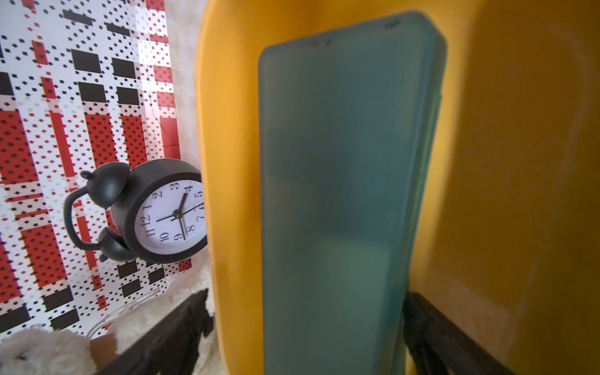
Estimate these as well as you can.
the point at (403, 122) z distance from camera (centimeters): 6.2
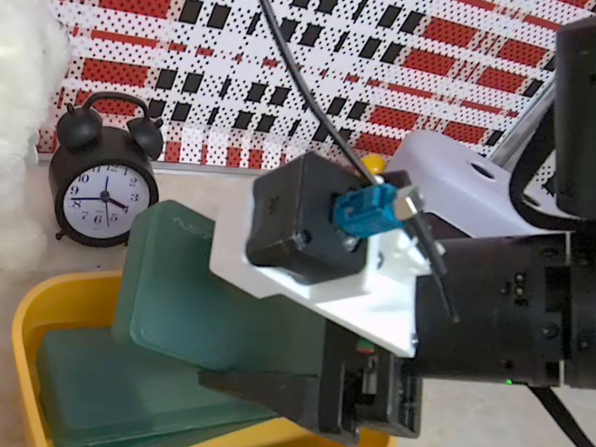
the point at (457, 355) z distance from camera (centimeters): 24.7
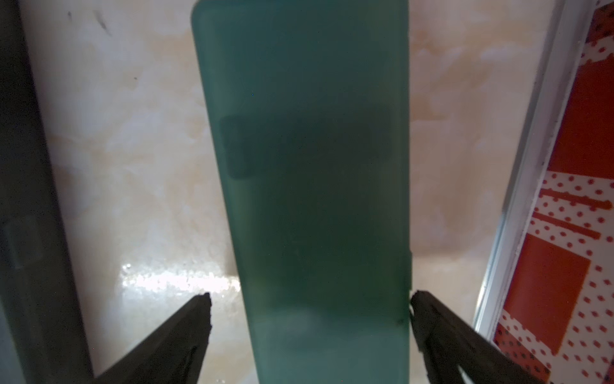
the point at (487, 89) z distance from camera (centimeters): 10.0
